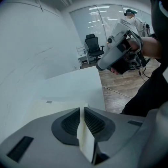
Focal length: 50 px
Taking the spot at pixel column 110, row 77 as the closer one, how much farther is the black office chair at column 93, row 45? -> 43.7 cm more distance.
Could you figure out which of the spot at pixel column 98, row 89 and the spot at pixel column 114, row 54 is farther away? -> It would be the spot at pixel column 98, row 89.
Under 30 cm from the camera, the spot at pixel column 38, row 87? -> no
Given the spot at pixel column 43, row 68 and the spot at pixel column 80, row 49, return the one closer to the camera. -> the spot at pixel column 43, row 68
